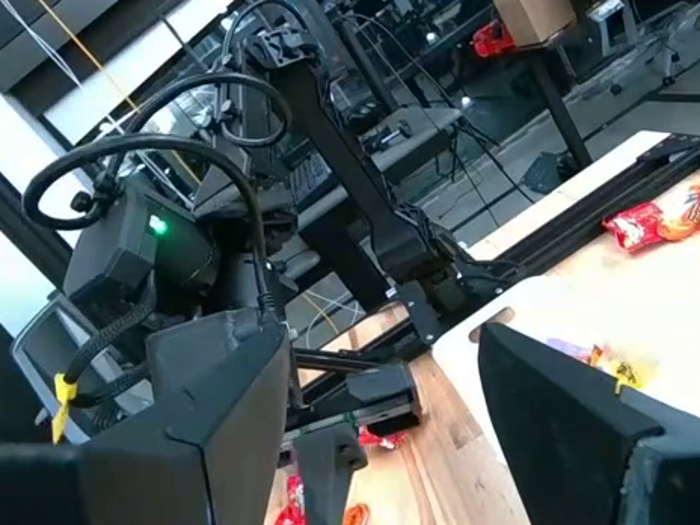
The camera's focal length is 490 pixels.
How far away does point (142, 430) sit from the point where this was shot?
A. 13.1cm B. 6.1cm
B

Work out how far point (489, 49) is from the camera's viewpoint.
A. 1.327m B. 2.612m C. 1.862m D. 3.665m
B

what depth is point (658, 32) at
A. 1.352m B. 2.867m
B

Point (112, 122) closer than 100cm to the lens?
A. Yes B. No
B

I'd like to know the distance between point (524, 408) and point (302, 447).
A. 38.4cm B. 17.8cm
B

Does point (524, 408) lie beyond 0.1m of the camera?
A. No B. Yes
A

